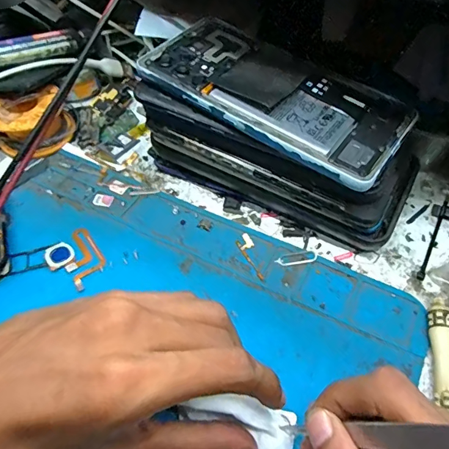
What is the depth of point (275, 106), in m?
0.240
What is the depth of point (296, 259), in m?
0.258
